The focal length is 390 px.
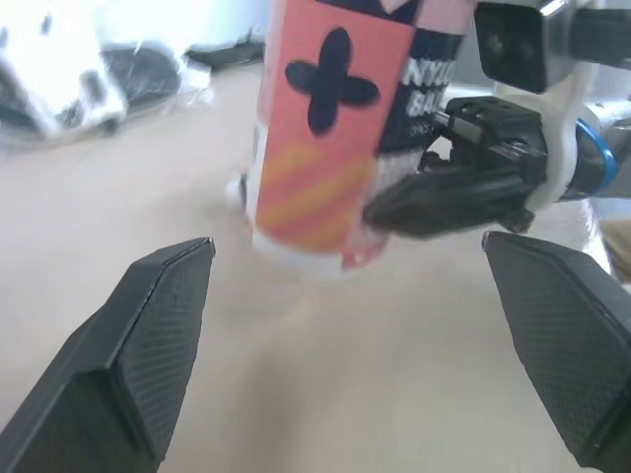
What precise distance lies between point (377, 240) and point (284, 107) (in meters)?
0.065

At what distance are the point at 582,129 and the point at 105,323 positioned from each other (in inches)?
9.39

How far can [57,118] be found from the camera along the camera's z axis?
0.410 metres

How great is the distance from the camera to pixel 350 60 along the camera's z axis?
12.4cm

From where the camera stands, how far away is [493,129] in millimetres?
185

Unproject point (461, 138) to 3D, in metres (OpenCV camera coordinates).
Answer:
(0.076, -0.050, 0.202)

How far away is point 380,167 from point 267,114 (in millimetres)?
46

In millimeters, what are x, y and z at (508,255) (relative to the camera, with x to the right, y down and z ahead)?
(44, 5, 89)

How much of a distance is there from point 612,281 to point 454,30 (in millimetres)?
97

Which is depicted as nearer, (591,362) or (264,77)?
(591,362)

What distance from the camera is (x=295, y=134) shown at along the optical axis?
139mm

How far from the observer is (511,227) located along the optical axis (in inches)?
7.06

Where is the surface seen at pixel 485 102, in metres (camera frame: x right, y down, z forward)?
(0.090, -0.070, 0.205)

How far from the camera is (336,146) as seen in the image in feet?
0.445

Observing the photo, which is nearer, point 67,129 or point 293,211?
point 293,211

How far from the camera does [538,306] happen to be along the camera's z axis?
0.253ft

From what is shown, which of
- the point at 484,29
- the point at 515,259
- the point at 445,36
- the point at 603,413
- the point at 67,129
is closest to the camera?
the point at 603,413

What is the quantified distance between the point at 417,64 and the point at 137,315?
0.112 metres

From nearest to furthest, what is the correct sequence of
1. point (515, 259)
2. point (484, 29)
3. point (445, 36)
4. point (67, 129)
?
point (515, 259) < point (445, 36) < point (484, 29) < point (67, 129)

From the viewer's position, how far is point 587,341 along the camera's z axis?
6.3cm

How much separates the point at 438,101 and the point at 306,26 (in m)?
0.055

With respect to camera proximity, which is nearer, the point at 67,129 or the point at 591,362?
the point at 591,362

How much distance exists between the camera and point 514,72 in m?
0.173
